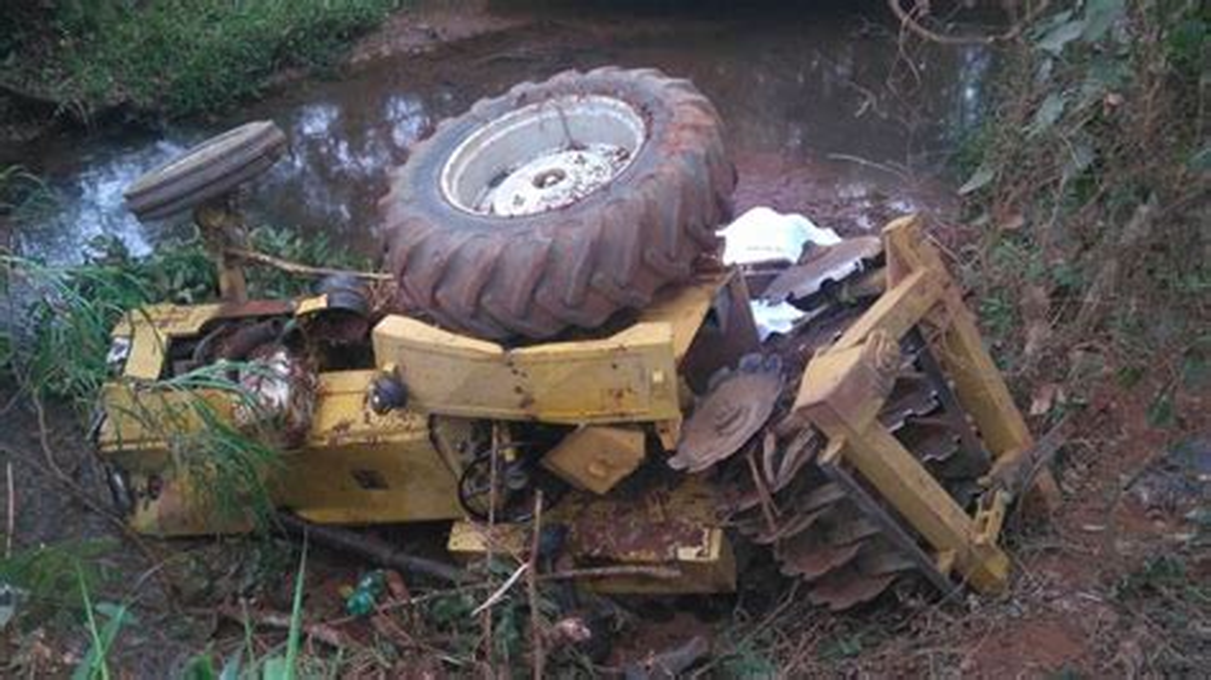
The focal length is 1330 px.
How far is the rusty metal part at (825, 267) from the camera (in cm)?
425.2
